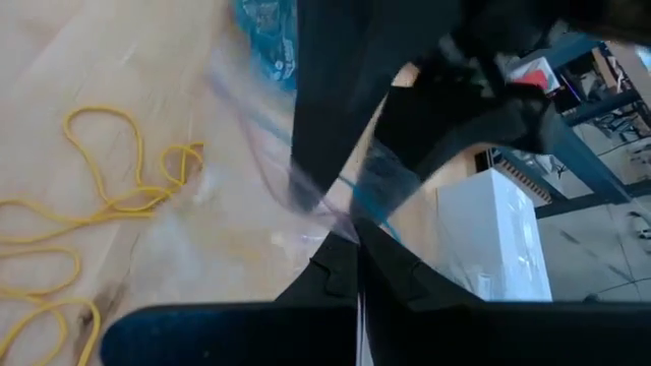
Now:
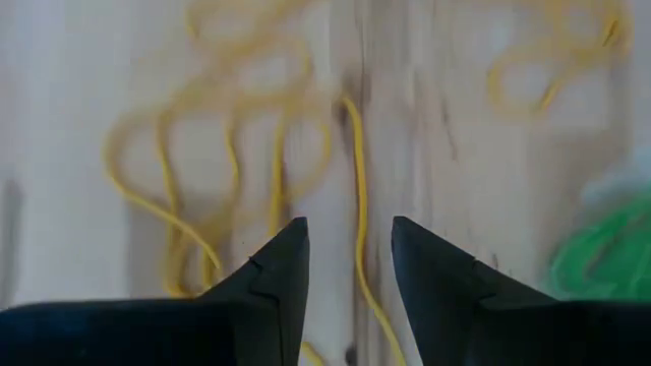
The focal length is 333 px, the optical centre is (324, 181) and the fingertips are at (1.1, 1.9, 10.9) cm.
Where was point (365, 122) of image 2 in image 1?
[102, 330]
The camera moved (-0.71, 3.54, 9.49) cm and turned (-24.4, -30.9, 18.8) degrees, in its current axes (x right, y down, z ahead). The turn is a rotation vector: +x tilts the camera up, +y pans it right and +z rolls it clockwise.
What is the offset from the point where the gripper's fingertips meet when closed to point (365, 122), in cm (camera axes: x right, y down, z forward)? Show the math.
Match in image 1: (102, 330)
Lens distortion: small
With the camera's turn undone = (102, 330) rotated by (24.4, 30.9, -18.8) degrees = (341, 192)
Parallax in y = 192 − 122 = 70 px
Pixels from centre = 192 − 181 = 11 px
Depth = (focal length × move down − pixels from centre × move ahead) ÷ parallax = (333 × 3.54 − 11 × 9.49) ÷ 70 = (1178.82 − 104.39) ÷ 70 = 1074.43 ÷ 70 = 15.3 cm
Right of the camera = (x − centre x) × depth ÷ focal length = (365 − 324) × 15.3 ÷ 333 = 1.9 cm
Down from the camera = (y − centre y) × depth ÷ focal length = (122 − 181) × 15.3 ÷ 333 = -2.7 cm
From the fingertips = (right, down, depth) − fingertips = (1.9, -2.7, 15.3) − (1.1, 1.9, 10.9) = (0.8, -4.6, 4.4) cm
Between the fingers? no
